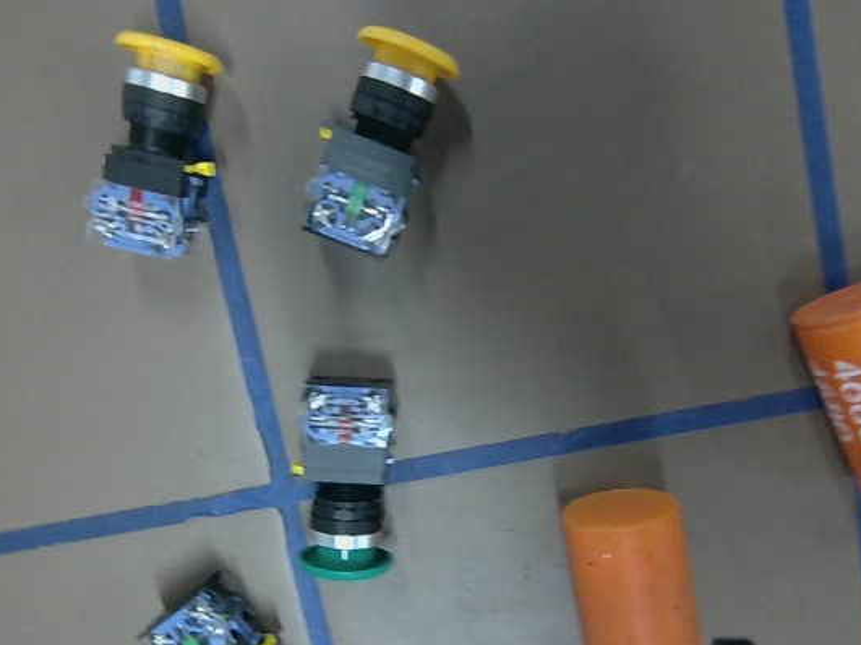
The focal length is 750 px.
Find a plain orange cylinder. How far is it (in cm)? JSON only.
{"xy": [625, 533], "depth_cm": 27.9}
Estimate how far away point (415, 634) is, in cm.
33.2
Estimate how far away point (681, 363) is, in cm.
31.2
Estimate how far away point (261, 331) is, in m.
0.313
